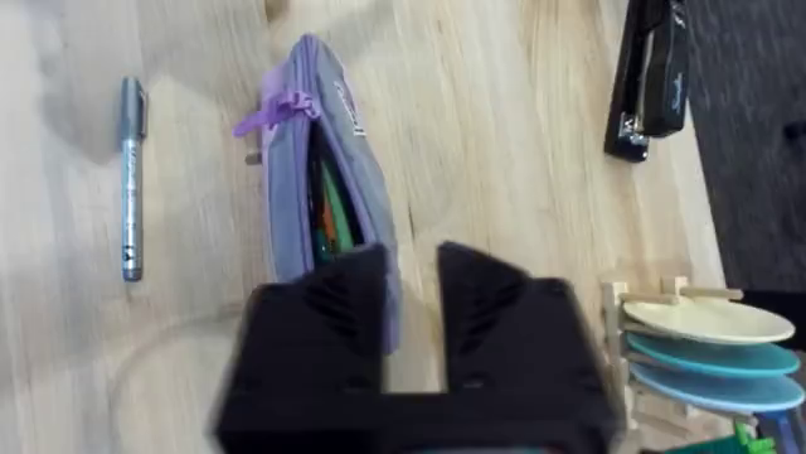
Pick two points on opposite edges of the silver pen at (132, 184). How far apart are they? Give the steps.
Physical size ≈ 14.2 cm
Opposite edges: (132, 77), (132, 280)
Size in pixels = 280 - 77 = 203 px
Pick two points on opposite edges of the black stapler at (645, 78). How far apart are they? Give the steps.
Physical size ≈ 6.8 cm
Opposite edges: (616, 74), (687, 85)
Size in pixels = √((687 - 616)² + (85 - 74)²) = 72 px
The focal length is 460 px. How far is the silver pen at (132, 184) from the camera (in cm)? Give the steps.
Depth = focal length × physical size / size in pixels = 460 × 14.2 / 203 = 32.2 cm
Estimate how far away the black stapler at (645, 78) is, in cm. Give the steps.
Depth = focal length × physical size / size in pixels = 460 × 6.8 / 72 = 43.4 cm
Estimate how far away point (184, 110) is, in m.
0.341
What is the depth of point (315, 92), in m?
0.275
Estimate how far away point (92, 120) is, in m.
0.324
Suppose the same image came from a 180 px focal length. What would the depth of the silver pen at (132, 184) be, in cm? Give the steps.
Depth = focal length × physical size / size in pixels = 180 × 14.2 / 203 = 12.6 cm
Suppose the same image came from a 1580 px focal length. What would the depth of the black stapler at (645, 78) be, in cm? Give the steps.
Depth = focal length × physical size / size in pixels = 1580 × 6.8 / 72 = 149.2 cm
